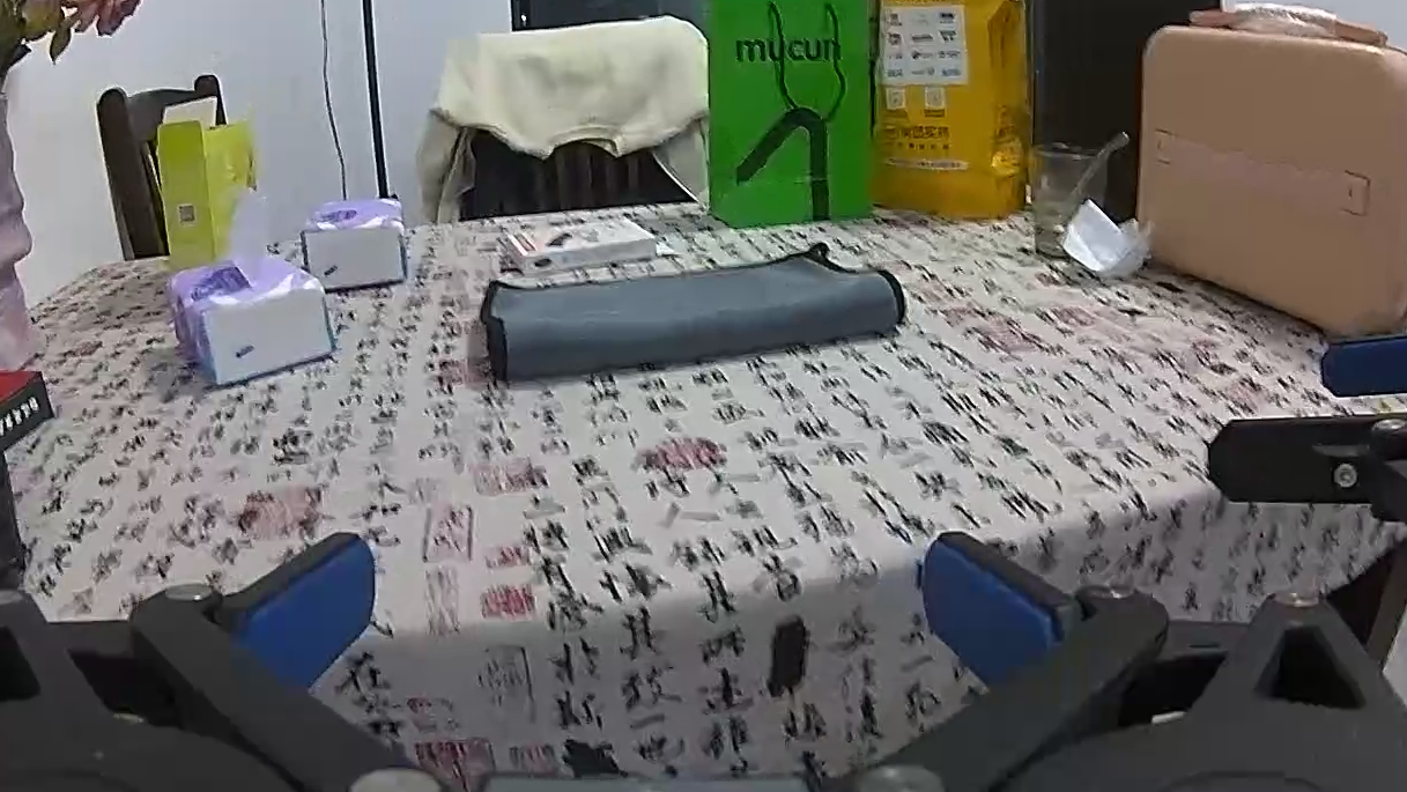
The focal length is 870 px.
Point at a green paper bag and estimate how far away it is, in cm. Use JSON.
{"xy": [786, 50], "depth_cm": 89.3}
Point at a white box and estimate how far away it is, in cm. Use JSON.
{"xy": [356, 238], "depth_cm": 76.5}
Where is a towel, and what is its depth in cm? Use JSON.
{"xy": [627, 87], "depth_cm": 170.7}
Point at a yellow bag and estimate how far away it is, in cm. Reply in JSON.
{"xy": [954, 50], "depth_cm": 89.6}
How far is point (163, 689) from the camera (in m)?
0.08
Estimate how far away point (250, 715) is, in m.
0.07
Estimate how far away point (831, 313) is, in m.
0.59
